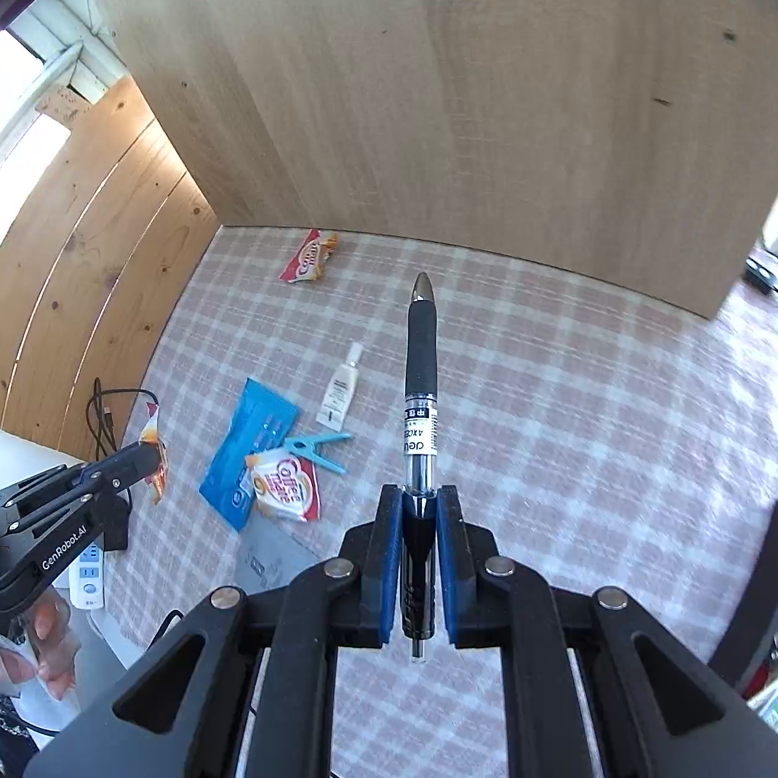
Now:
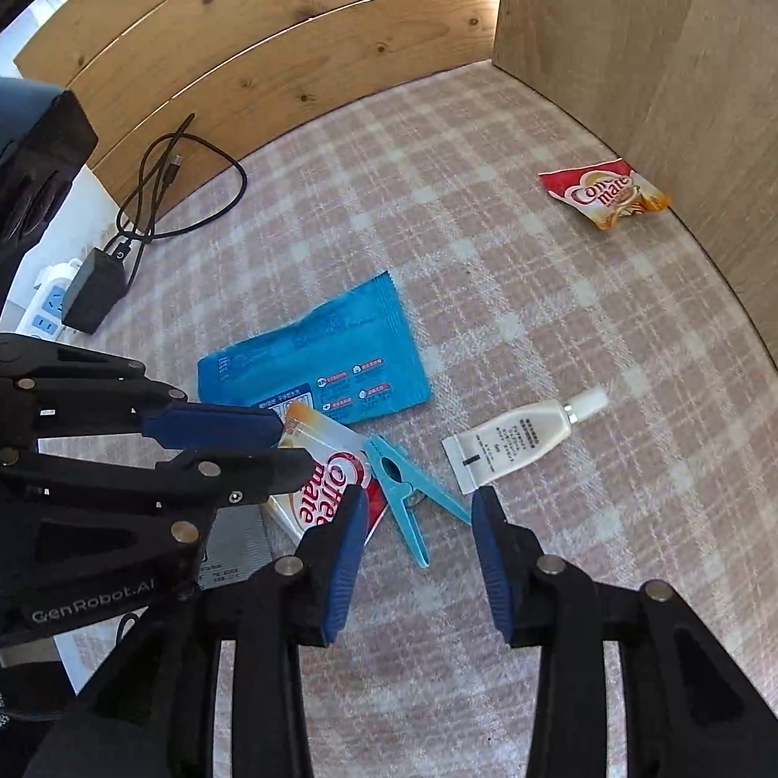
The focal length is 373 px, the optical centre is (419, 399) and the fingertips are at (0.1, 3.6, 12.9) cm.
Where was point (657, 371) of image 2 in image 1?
[382, 311]
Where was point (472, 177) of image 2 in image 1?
[254, 305]
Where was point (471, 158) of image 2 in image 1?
[248, 296]
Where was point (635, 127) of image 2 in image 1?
[300, 202]
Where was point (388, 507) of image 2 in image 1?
[313, 463]
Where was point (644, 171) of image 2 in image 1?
[323, 223]
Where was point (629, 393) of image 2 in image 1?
[374, 332]
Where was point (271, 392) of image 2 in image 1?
[240, 468]
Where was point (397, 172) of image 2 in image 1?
[222, 332]
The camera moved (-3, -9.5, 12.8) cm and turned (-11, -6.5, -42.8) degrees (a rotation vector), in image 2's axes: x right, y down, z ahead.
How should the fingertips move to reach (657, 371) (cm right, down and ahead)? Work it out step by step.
Same point in image 1: (382, 311)
Lens distortion: too large to triangulate
Depth by eye ≈ 13.6 cm
Right of the camera ≈ 10.2 cm
Down from the camera ≈ -1.2 cm
From the fingertips = (right, down, depth) - fingertips = (10.2, -1.2, 13.6) - (0.1, 3.6, 12.9) = (10.1, -4.8, 0.7) cm
Between the fingers? no
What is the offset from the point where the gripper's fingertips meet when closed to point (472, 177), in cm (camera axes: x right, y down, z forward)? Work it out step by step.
Same point in image 1: (254, 305)
Lens distortion: too large to triangulate
Depth by eye ≈ 17.8 cm
Right of the camera ≈ 3.0 cm
Down from the camera ≈ -12.3 cm
From the fingertips = (right, down, depth) - fingertips = (3.0, -12.3, 17.8) - (0.1, 3.6, 12.9) = (2.9, -15.9, 4.9) cm
Between the fingers? no
